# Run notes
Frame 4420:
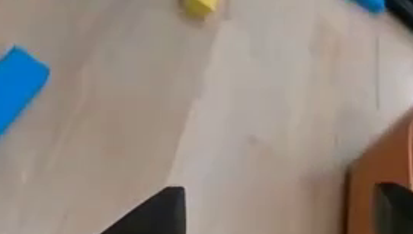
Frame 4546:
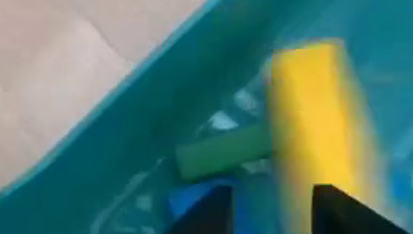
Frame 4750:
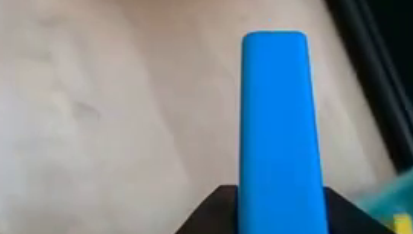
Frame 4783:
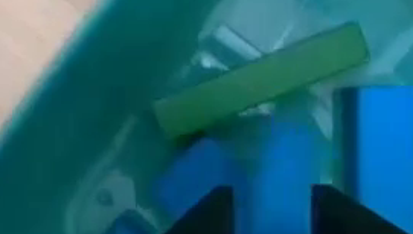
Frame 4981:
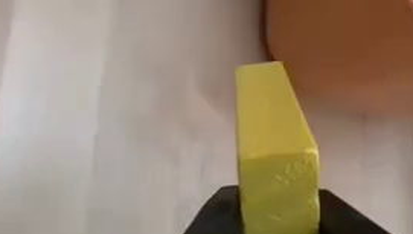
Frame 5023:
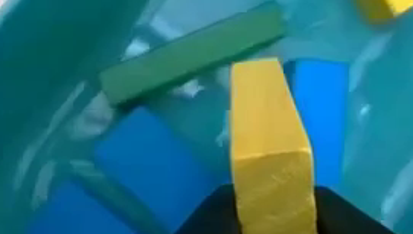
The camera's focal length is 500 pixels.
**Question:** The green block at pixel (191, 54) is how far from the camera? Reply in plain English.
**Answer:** Along the camera's viewing axis, the green block at pixel (191, 54) is 19.5cm out.

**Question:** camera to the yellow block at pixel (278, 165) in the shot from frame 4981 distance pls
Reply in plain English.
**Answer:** The yellow block at pixel (278, 165) in the shot from frame 4981 appears at a camera distance of 8.5cm.

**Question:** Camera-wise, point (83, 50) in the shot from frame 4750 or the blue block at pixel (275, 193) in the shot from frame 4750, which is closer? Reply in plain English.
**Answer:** Of point (83, 50) in the shot from frame 4750 and the blue block at pixel (275, 193) in the shot from frame 4750, the shallower in depth is the blue block at pixel (275, 193) in the shot from frame 4750.

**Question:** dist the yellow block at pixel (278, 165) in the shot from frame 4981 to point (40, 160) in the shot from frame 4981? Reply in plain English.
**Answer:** Going straight from the yellow block at pixel (278, 165) in the shot from frame 4981 to point (40, 160) in the shot from frame 4981 covers 17.1cm.

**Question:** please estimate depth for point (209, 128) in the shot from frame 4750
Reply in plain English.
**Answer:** The depth of point (209, 128) in the shot from frame 4750 is 29.1cm.

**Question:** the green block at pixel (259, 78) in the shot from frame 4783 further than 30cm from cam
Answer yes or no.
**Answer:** No

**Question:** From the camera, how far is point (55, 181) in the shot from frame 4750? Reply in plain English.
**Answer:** The camera is separated from point (55, 181) in the shot from frame 4750 by 24.3cm.

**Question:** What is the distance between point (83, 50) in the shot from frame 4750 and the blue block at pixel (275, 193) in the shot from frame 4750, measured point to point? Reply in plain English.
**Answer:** The estimated distance from the blue block at pixel (275, 193) in the shot from frame 4750 to point (83, 50) in the shot from frame 4750 is 20.3cm.

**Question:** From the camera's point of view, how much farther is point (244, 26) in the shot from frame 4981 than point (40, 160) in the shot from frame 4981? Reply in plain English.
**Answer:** The distance from the camera to point (244, 26) in the shot from frame 4981 exceeds that to point (40, 160) in the shot from frame 4981 by 7.4cm.

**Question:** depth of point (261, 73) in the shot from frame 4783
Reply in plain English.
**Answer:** The distance between the lens and point (261, 73) in the shot from frame 4783 is 16.7cm.

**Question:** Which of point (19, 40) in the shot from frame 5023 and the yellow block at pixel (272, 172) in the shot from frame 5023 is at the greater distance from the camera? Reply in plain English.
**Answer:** Between the yellow block at pixel (272, 172) in the shot from frame 5023 and point (19, 40) in the shot from frame 5023, the one that lies farther from the camera is point (19, 40) in the shot from frame 5023.

